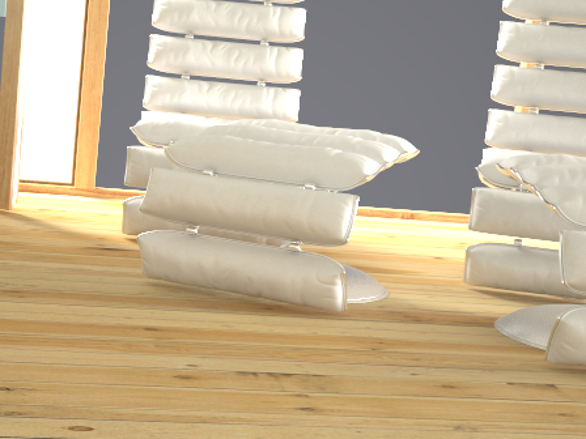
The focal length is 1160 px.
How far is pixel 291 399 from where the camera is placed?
2.08 metres

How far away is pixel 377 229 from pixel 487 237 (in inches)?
17.9

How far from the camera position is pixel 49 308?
2.58m

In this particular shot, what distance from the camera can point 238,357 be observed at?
2.33 metres

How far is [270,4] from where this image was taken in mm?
4350

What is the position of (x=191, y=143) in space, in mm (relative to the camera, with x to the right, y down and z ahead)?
(-265, -200, 3015)

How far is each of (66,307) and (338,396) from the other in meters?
0.78

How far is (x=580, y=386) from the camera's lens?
240 centimetres

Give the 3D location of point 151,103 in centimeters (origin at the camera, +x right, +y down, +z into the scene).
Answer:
(-52, -42, 418)

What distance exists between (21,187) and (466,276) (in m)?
2.01

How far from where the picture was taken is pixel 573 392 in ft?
7.69

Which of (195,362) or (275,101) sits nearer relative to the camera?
(195,362)

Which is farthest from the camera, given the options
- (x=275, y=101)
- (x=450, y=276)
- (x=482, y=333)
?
(x=275, y=101)

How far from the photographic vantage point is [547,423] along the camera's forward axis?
210 cm

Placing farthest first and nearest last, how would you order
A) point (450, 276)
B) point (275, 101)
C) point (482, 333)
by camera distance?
1. point (275, 101)
2. point (450, 276)
3. point (482, 333)

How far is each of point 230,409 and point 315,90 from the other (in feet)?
9.88

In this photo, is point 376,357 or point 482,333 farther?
point 482,333

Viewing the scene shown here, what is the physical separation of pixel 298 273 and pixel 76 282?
572mm

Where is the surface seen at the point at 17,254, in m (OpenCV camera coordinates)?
(-0.77, 0.10, 3.22)

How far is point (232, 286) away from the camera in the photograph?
288 centimetres

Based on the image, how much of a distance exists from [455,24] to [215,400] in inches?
128

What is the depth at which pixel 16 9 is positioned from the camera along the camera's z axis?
12.7 feet
